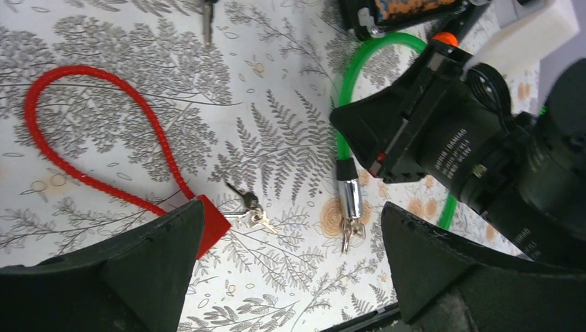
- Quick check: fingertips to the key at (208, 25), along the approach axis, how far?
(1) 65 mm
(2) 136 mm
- 2
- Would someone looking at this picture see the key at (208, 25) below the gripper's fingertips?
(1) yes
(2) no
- 2
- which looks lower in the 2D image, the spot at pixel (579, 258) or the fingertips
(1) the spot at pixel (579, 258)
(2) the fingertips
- 1
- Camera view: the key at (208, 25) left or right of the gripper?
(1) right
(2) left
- 2
